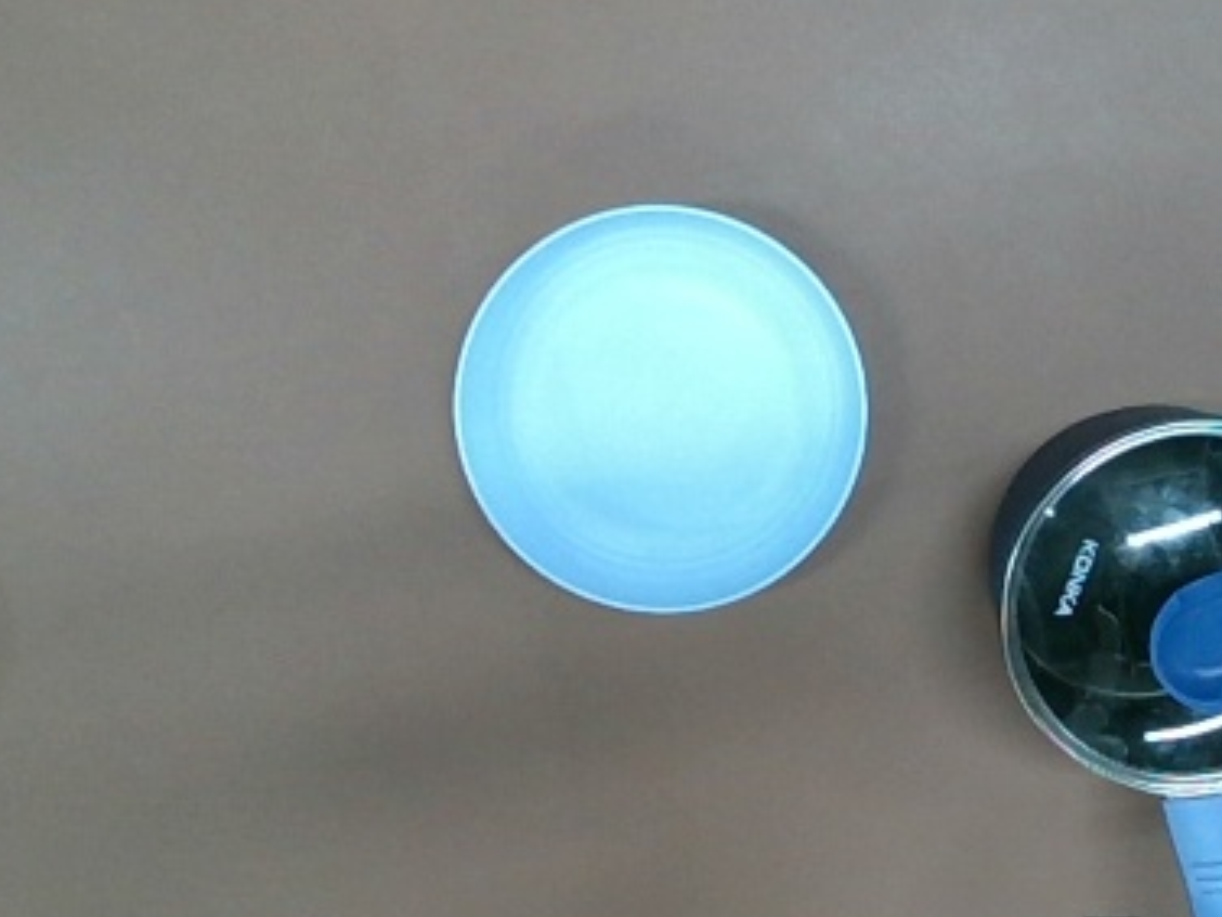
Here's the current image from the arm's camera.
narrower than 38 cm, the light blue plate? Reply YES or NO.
YES
